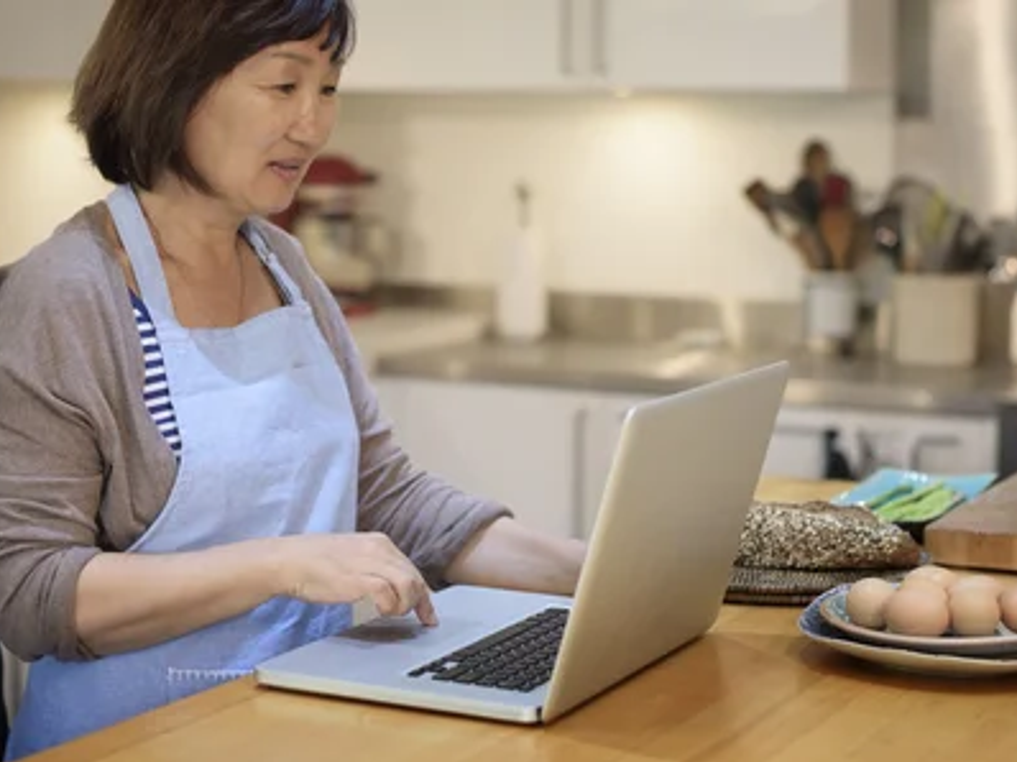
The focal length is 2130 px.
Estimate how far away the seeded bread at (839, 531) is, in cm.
220.9
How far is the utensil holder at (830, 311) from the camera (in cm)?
424.6
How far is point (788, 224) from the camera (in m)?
4.262
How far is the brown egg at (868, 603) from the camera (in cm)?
189.0
